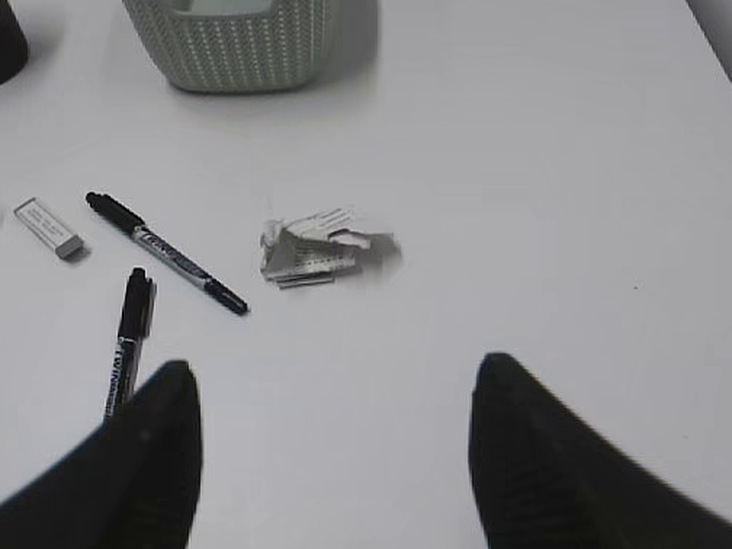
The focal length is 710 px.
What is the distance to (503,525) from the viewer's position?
0.106m

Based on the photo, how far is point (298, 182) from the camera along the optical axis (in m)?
0.458

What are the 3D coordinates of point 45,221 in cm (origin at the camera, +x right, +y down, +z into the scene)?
(-19.5, -3.2, 43.0)

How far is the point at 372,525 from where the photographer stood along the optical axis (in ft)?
1.081

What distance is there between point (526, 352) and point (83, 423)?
232 millimetres

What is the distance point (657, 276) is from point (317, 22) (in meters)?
0.264

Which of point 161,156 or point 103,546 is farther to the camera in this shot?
point 161,156

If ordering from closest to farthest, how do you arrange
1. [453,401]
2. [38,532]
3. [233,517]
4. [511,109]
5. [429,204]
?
[38,532] → [233,517] → [453,401] → [429,204] → [511,109]

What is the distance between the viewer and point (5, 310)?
1.327 feet

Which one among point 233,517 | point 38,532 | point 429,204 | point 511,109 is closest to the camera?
point 38,532

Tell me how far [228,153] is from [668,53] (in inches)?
12.72

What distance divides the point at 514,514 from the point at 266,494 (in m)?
0.258

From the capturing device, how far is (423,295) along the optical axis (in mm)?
403

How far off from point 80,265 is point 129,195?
0.192 feet

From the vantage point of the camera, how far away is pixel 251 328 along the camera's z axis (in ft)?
1.289

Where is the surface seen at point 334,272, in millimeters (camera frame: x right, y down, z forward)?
(-18, -1, 415)

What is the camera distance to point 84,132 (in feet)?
1.605

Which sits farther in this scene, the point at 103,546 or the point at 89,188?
the point at 89,188

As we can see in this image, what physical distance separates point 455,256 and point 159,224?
0.183 m

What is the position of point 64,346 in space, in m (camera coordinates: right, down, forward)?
(-0.165, 0.039, 0.389)

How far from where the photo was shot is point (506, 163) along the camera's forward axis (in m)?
0.463

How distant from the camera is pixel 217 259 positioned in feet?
1.384
